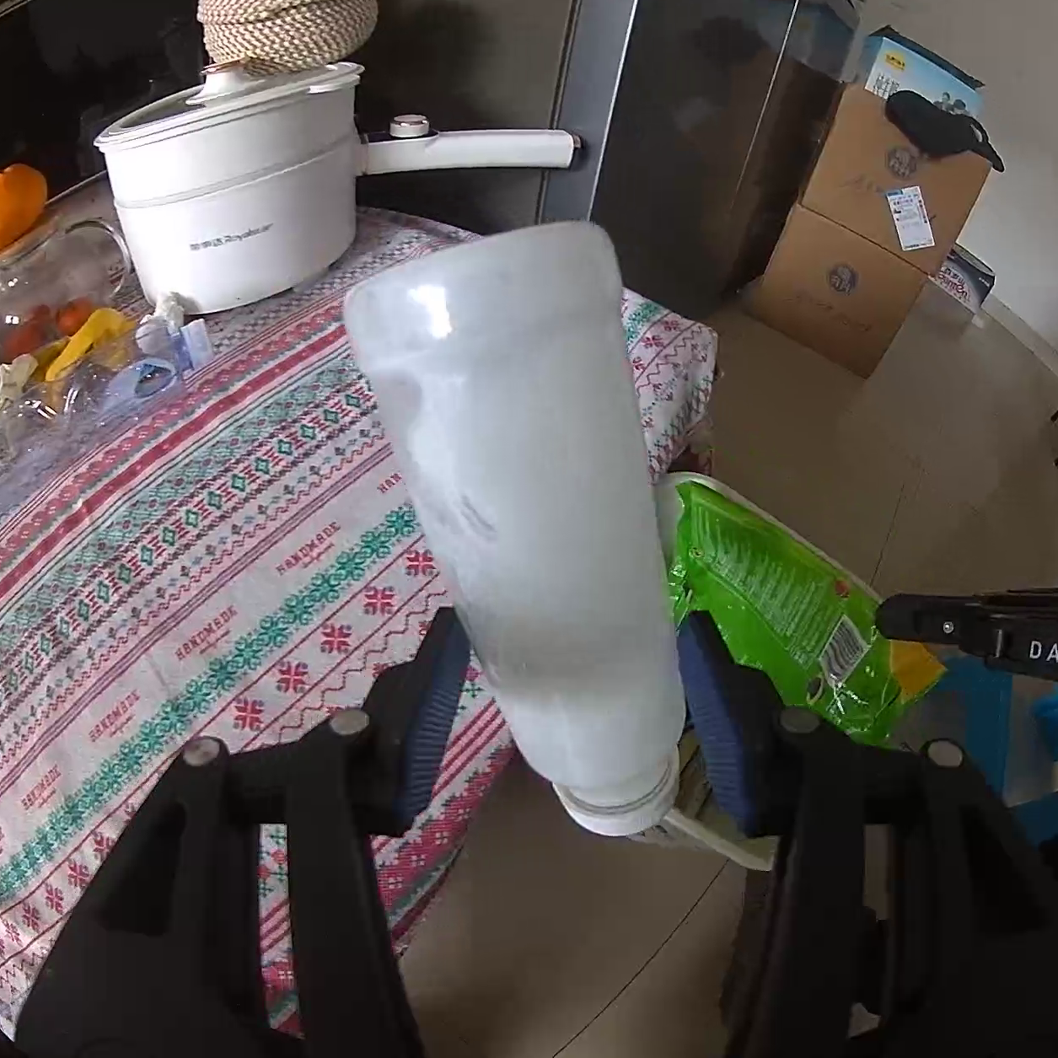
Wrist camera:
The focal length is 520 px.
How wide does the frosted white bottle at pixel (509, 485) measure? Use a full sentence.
The real width of the frosted white bottle at pixel (509, 485) is roughly 4.8 cm.
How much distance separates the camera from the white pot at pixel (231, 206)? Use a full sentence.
The distance between the lens and the white pot at pixel (231, 206) is 26.0 cm.
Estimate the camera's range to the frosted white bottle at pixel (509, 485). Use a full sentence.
The z-distance from the camera to the frosted white bottle at pixel (509, 485) is 9.1 cm.
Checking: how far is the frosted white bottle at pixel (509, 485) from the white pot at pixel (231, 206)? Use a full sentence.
The frosted white bottle at pixel (509, 485) and the white pot at pixel (231, 206) sit about 34.3 cm from each other.
